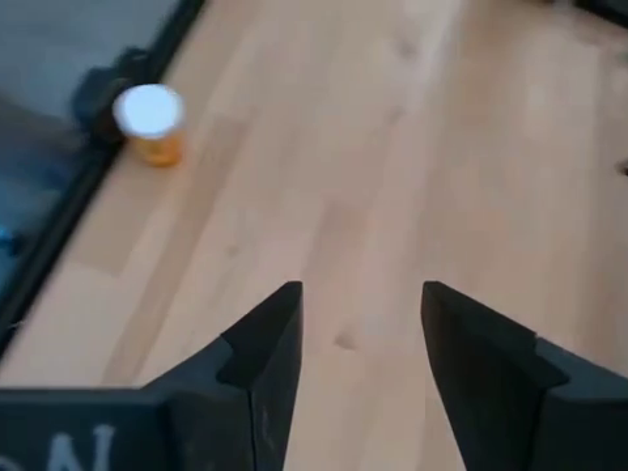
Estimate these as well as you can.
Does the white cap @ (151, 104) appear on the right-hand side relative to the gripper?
No
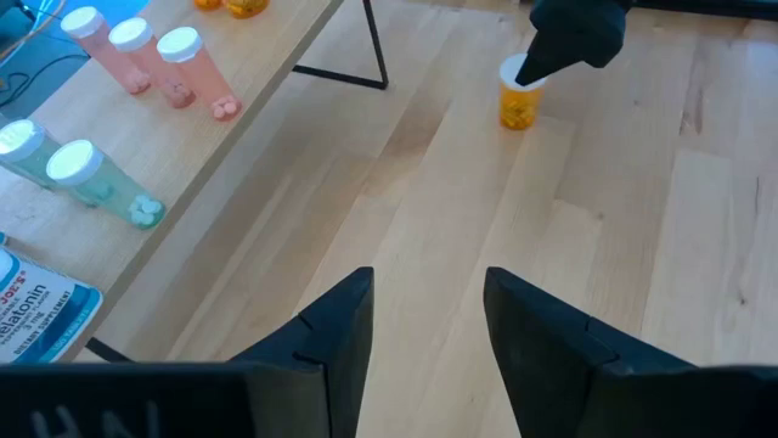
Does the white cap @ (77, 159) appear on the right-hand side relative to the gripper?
No
